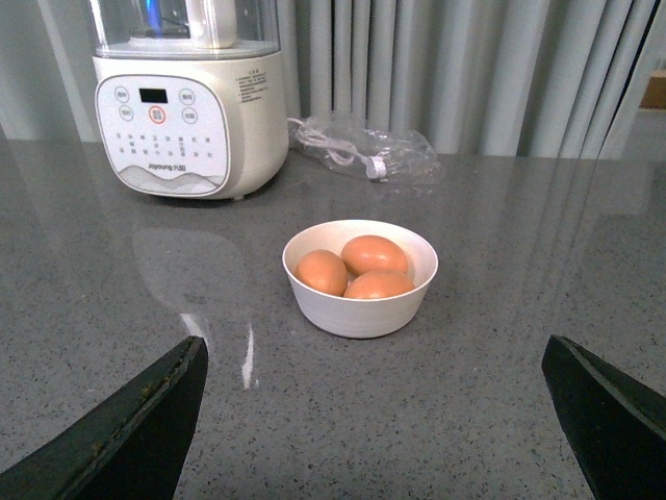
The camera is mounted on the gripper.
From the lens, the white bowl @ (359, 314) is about 28 centimetres away.
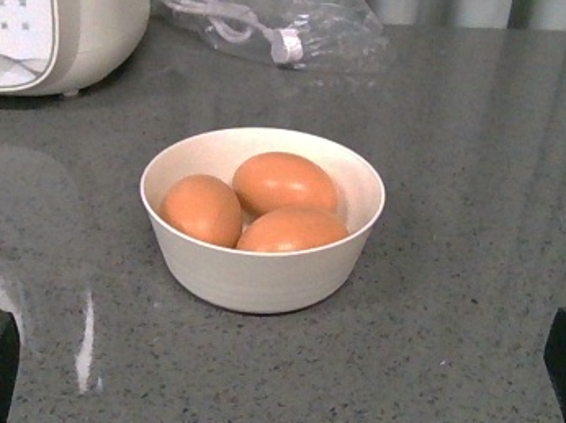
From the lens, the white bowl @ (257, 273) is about 29 centimetres away.
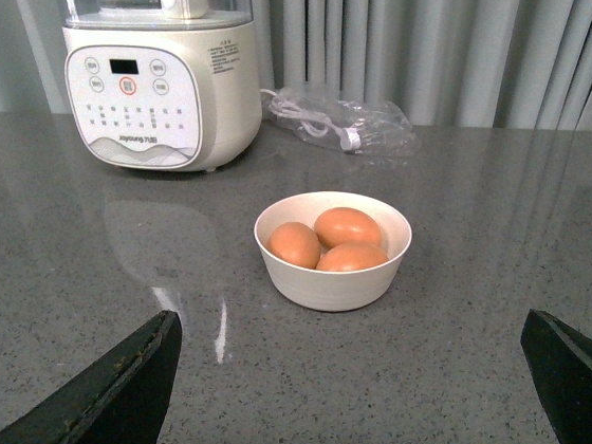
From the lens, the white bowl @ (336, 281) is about 28 centimetres away.
